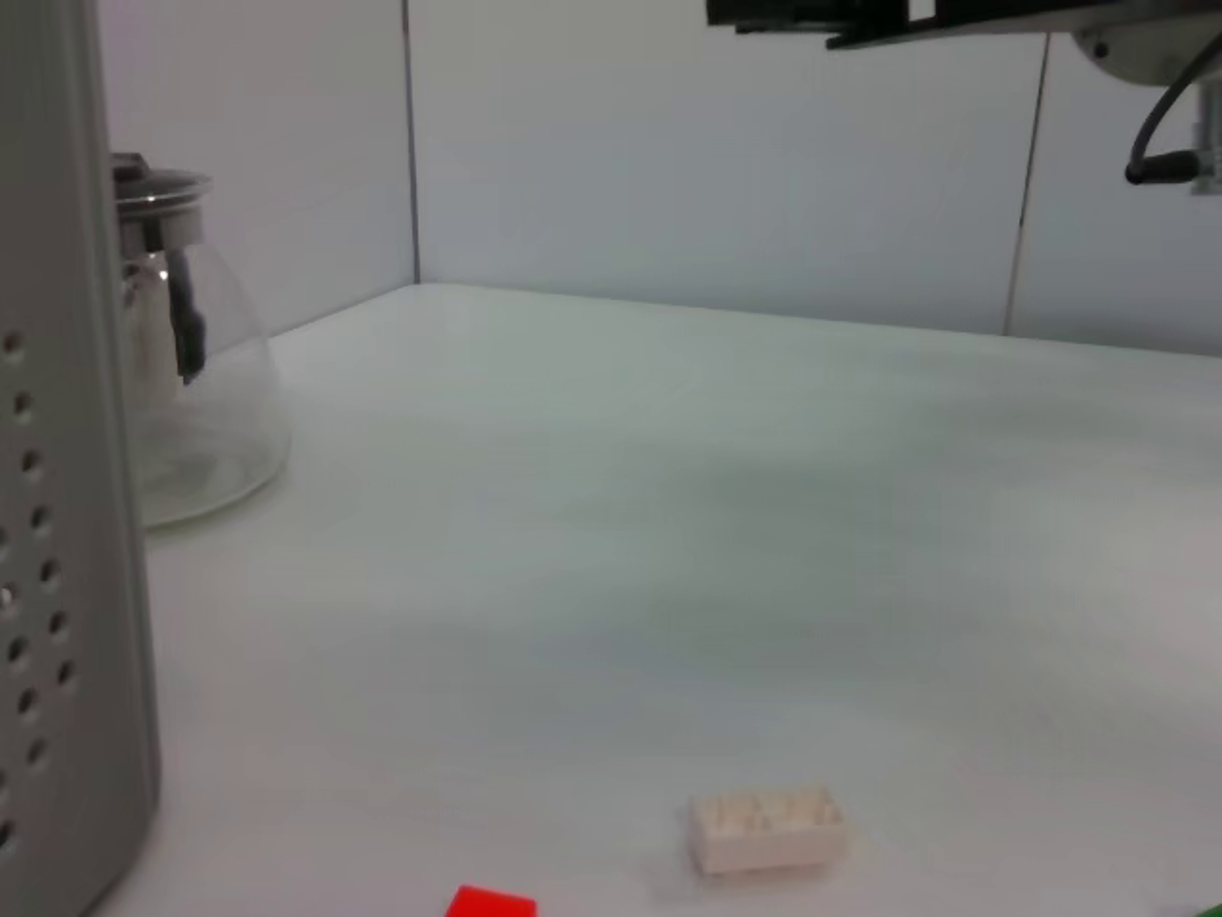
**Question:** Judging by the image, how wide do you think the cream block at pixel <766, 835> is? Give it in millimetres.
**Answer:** Roughly 17 mm

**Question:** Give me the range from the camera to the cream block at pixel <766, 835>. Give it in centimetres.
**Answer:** Roughly 25.0 cm

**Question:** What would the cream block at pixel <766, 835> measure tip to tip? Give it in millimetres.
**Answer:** Roughly 34 mm

